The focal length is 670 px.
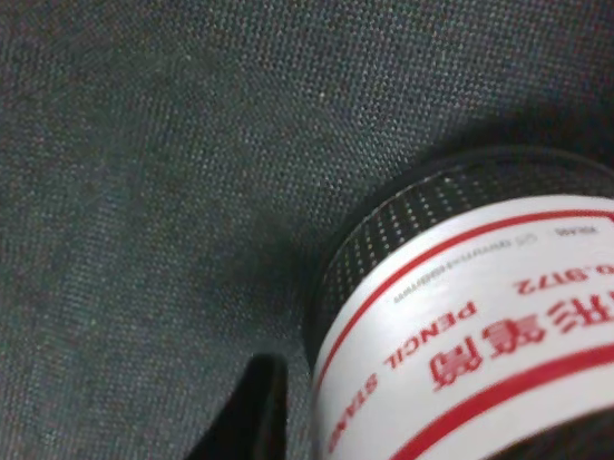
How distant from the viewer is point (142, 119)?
175 mm

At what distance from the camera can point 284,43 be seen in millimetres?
169

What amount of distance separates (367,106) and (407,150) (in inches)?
0.60

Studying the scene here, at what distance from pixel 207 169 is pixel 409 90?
56 mm

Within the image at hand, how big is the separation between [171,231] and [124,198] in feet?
0.049

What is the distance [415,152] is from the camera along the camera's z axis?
173 mm

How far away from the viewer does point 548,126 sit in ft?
0.559

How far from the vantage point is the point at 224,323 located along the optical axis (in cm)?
18.8

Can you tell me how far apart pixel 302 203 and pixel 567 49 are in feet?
0.247

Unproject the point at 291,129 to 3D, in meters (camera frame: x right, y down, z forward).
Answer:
(-0.004, -0.026, 0.175)

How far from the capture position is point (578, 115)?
0.557 feet

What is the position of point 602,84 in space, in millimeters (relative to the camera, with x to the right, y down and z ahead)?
(72, -36, 168)

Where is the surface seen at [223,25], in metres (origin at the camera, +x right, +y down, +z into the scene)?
(-0.021, -0.051, 0.169)

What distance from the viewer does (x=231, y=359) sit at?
7.46 inches

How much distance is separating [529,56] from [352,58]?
43 mm

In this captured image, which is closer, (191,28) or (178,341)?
(191,28)

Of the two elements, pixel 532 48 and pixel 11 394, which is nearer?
pixel 532 48

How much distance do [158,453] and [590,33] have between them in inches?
6.28

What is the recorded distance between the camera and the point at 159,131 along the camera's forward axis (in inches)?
6.94

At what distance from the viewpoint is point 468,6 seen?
0.546ft
